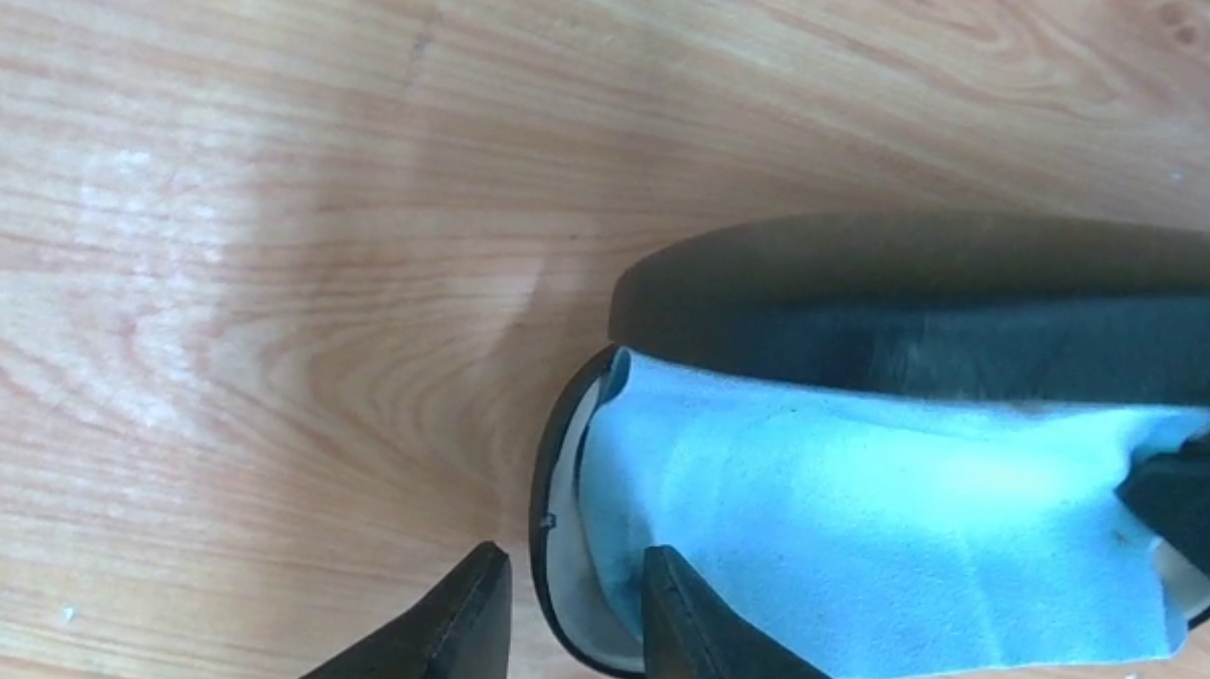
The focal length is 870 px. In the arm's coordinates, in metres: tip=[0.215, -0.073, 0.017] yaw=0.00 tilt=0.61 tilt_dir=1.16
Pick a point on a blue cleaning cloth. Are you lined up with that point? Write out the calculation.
Blue cleaning cloth: pixel (913, 533)
Where the gripper would land if lowered straight down: (572, 558)
Offset right in the picture ~ 0.068 m
Offset up in the picture ~ -0.002 m
Picture right, in the arm's axes = (cos(yaw), sin(yaw)) = (cos(0.00), sin(0.00)) = (1.000, 0.000)
Picture up, in the arm's axes = (-sin(yaw), cos(yaw)) = (0.000, 1.000)
Move = offset right * picture right + offset up * picture up = 0.068 * (1.000, 0.000) + (-0.002) * (0.000, 1.000) = (0.068, -0.002) m
Goal = tip + move = (0.215, -0.073) + (0.068, -0.002) = (0.283, -0.075) m
Length of the move = sqrt(0.068**2 + (-0.002)**2) = 0.068 m
Lined up (within 0.02 m)? 0.068 >= 0.02, so no
